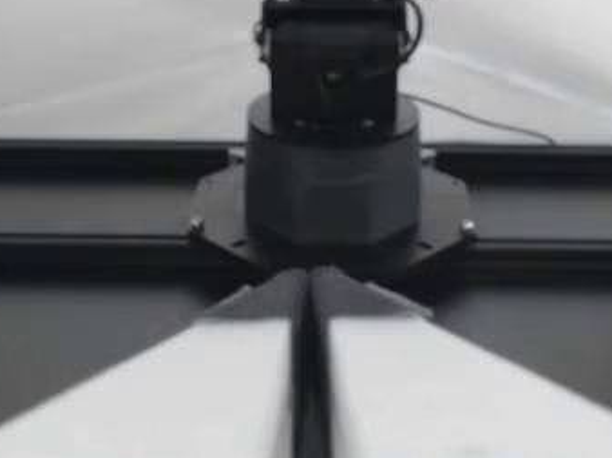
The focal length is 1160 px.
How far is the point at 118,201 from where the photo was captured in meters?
0.868

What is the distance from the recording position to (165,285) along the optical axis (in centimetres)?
75.2

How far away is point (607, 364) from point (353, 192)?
7.13 inches

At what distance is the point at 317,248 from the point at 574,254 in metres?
0.176

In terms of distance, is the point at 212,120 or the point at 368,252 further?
the point at 212,120

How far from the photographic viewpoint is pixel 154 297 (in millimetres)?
737

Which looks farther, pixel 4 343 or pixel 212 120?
pixel 212 120

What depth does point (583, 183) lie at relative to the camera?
2.938 feet

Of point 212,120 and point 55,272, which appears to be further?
point 212,120

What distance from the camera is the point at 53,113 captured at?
3.429 ft

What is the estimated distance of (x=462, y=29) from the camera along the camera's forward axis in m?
0.994

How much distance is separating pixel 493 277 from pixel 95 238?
266 mm

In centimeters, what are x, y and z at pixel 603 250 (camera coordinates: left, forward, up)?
(-19.8, 76.4, -1.4)

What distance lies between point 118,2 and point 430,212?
39.2cm

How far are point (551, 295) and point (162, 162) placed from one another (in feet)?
1.109

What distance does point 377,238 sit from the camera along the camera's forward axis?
0.725 metres

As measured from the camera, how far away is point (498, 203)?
866 millimetres

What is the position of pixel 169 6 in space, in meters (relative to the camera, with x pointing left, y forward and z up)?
(0.121, 1.029, 0.198)

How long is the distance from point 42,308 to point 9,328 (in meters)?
0.027

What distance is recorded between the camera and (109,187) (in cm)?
88.9

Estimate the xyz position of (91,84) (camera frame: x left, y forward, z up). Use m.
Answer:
(0.193, 1.044, 0.130)
